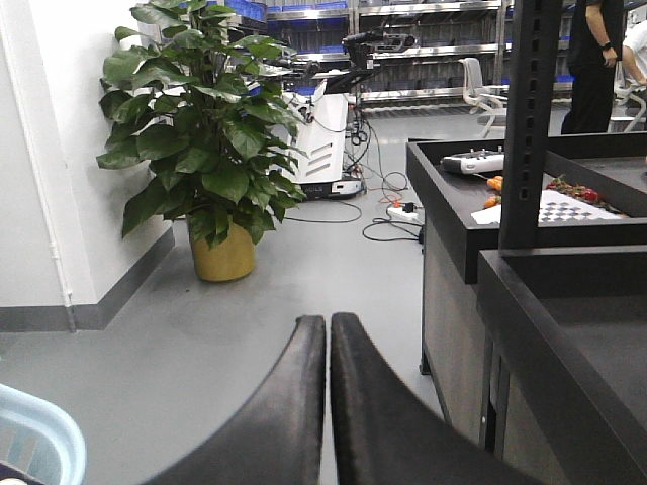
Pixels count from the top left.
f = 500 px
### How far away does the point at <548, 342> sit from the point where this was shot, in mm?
514 mm

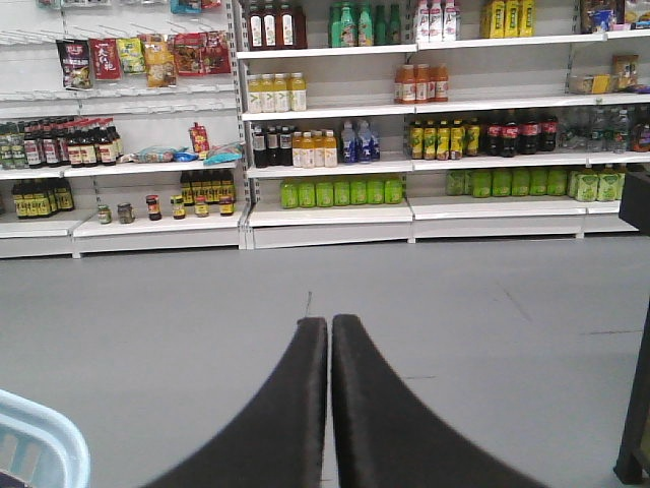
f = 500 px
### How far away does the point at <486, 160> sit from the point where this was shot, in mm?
2556 mm

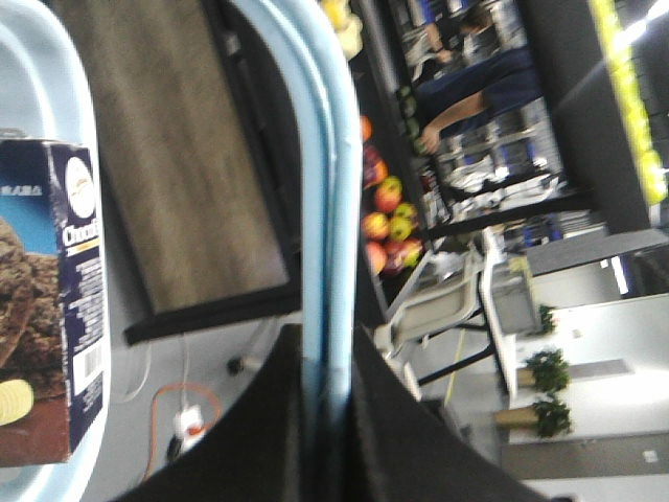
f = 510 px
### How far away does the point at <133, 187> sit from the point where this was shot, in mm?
1373 mm

